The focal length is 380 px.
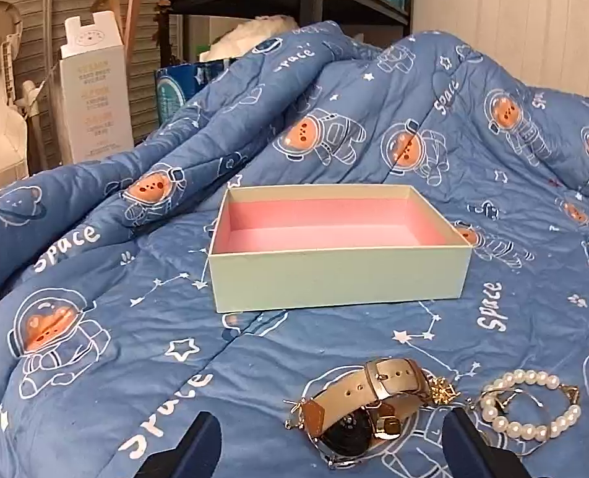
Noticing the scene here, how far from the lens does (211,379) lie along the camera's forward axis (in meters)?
0.213

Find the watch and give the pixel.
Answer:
(365, 415)

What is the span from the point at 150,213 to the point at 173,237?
4.0cm

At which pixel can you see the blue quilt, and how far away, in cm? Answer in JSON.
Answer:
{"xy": [550, 269], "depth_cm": 33.7}

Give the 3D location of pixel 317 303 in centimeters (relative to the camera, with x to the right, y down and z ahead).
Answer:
(1.7, 4.9, 28.3)

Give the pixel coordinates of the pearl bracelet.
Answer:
[528,405]

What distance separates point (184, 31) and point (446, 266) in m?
2.019

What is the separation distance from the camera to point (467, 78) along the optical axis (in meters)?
0.517

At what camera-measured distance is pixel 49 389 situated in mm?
193

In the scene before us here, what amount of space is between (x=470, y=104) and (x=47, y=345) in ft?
1.998

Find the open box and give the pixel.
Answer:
[334,248]

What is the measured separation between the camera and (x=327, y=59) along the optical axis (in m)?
0.563

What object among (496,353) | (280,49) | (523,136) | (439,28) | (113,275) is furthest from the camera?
(439,28)

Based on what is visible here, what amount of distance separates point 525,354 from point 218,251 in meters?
0.248

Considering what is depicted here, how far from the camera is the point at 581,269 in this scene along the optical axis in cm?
33.4

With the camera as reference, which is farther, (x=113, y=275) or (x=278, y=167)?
(x=278, y=167)

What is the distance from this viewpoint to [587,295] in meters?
0.295

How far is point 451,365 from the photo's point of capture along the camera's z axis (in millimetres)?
222

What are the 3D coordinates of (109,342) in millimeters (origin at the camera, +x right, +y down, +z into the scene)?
(-131, 66, 236)

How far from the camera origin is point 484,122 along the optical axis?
1.714 feet

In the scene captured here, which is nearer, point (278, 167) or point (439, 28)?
point (278, 167)
